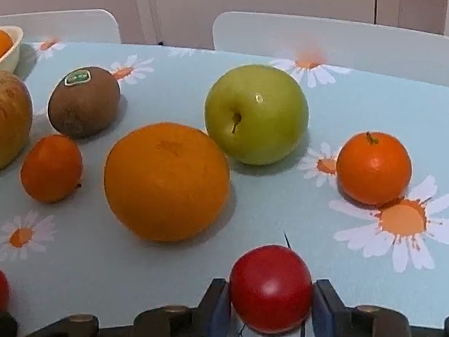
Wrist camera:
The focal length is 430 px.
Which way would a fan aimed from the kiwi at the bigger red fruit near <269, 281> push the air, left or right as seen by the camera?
right

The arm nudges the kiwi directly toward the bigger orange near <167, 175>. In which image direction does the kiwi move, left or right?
right

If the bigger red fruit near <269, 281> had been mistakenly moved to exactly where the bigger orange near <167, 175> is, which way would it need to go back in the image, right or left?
right

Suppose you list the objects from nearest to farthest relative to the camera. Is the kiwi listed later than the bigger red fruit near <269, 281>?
yes

